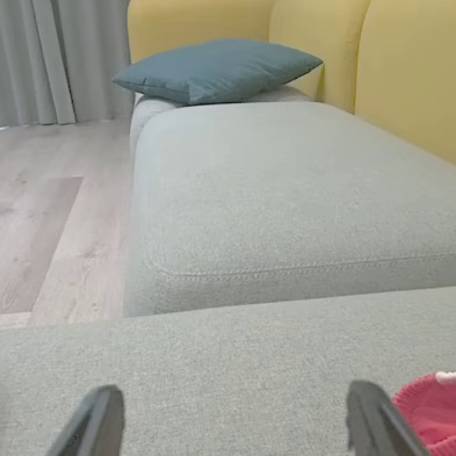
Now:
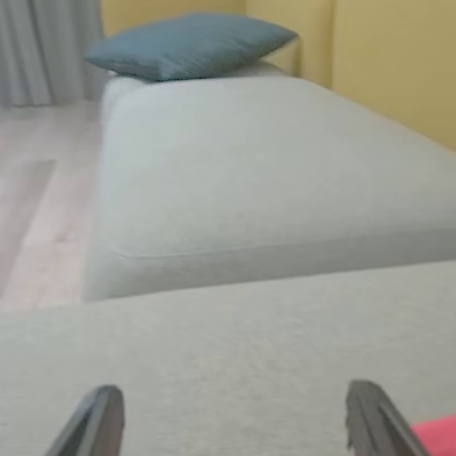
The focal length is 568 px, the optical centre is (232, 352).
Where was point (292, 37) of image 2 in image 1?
[317, 64]
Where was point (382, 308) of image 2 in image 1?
[424, 326]
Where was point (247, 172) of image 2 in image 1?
[283, 195]
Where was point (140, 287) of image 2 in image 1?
[184, 303]
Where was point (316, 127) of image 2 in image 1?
[345, 152]
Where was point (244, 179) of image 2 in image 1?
[280, 202]
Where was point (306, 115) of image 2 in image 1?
[335, 140]
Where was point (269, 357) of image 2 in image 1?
[323, 370]
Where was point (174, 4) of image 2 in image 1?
[199, 28]
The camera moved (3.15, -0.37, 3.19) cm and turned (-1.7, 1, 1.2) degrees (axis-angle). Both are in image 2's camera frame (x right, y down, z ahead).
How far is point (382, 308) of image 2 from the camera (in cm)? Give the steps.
Same point in image 1: (424, 326)
Lens distortion: small
Without the rotation = (424, 326) rotated by (1.7, -1, -1.2) degrees = (413, 305)
Parallax in x = 413 - 382 = 31 px
Pixels from centre = 413 - 232 = 181 px
Depth = (focal length * move right - pixels from centre * move ahead) / parallax = (568 * 3.15 - 181 * 3.19) / 31 = (1789.2 - 577.39) / 31 = 1211.81 / 31 = 39.1 cm
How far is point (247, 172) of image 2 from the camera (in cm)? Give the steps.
Same point in image 1: (283, 195)
Lens distortion: small
Without the rotation = (283, 195) rotated by (1.7, -1, -1.2) degrees = (270, 176)
Parallax in x = 270 - 247 = 23 px
Pixels from centre = 270 - 232 = 38 px
Depth = (focal length * move right - pixels from centre * move ahead) / parallax = (568 * 3.15 - 38 * 3.19) / 23 = (1789.2 - 121.22) / 23 = 1667.98 / 23 = 72.5 cm
